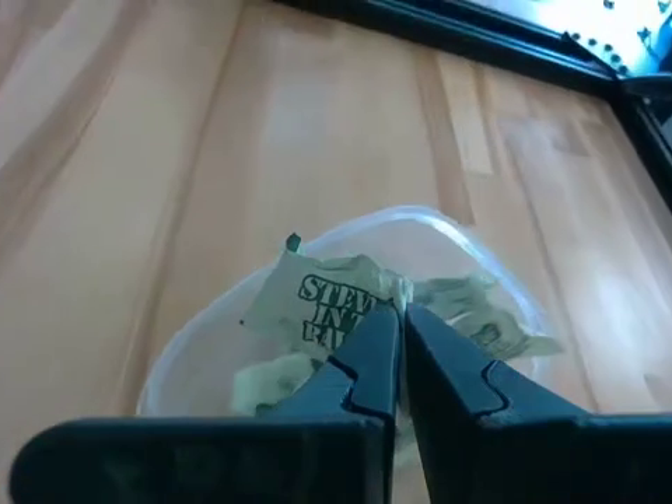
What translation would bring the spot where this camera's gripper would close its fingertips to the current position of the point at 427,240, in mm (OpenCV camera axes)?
(23, -23, 91)

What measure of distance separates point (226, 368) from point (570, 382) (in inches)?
6.62

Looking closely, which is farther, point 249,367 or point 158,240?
point 158,240

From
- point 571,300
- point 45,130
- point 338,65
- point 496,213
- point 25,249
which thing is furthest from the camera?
point 338,65

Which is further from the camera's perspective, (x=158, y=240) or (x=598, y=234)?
(x=598, y=234)

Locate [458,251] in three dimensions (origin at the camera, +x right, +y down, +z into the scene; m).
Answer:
(0.054, 0.000, 0.197)

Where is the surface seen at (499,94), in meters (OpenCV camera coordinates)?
(0.139, -0.134, 0.377)

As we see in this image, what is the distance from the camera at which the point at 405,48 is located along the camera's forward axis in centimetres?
38.3

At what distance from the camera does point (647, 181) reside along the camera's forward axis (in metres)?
0.358

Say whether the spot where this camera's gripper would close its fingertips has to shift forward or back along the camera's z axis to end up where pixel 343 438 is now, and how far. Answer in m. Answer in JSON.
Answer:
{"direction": "back", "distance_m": 0.074}

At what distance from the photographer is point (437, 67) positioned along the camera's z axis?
37.6 cm

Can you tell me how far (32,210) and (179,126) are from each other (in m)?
0.086

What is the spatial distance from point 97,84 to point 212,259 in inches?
5.19

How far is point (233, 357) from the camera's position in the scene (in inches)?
6.64

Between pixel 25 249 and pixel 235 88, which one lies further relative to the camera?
pixel 235 88

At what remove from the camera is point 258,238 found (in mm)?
226

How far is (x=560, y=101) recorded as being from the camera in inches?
15.79

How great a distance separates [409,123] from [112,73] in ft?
0.613

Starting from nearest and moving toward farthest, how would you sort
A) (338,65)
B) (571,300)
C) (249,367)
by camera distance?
1. (249,367)
2. (571,300)
3. (338,65)

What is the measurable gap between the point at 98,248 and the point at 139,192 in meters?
0.036

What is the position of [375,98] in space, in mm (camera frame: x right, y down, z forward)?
(29, -109, 324)

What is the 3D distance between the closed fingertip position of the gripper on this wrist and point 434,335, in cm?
2.3

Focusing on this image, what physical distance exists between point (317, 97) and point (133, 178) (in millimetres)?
135

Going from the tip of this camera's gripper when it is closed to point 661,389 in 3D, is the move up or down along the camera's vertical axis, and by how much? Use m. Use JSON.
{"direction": "down", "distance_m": 0.056}

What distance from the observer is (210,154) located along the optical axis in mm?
251

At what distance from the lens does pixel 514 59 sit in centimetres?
40.2

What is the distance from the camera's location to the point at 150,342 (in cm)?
18.3
